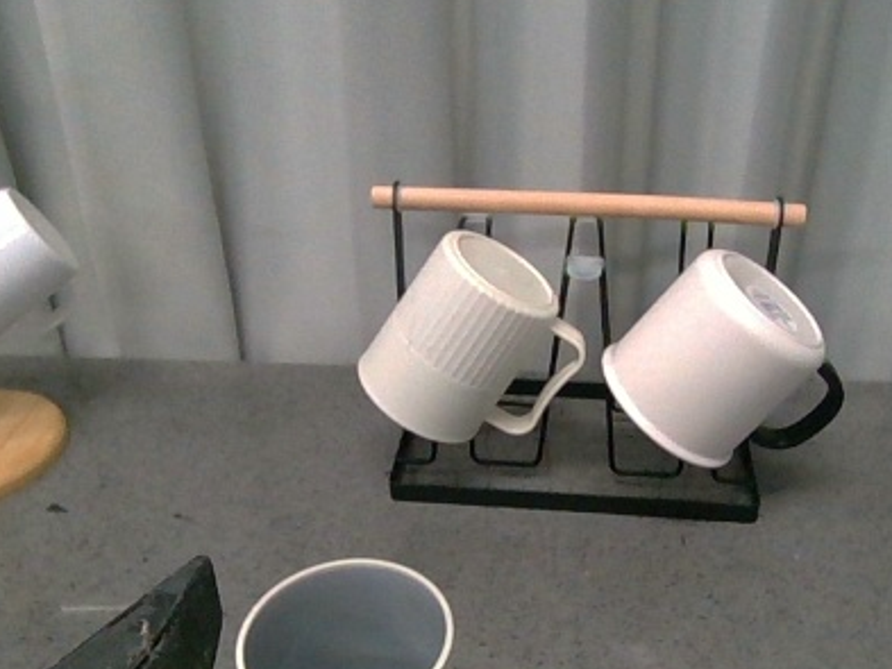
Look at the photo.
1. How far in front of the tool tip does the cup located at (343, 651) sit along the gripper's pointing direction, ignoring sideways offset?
21.0 cm
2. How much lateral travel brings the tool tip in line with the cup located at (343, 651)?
left: 7.7 cm
